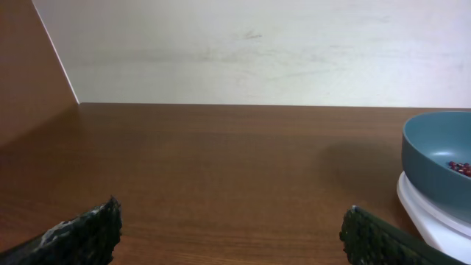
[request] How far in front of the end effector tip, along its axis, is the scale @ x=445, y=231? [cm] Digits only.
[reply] 11.1
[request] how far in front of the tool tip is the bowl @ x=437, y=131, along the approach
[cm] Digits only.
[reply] 22.3
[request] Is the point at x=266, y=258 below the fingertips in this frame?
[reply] yes
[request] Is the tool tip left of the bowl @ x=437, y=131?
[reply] yes
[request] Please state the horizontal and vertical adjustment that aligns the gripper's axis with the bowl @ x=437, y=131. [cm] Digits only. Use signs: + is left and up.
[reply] -27.7, -6.9
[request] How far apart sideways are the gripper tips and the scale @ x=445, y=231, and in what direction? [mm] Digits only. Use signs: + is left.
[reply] -225
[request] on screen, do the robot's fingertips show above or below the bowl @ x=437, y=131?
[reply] below
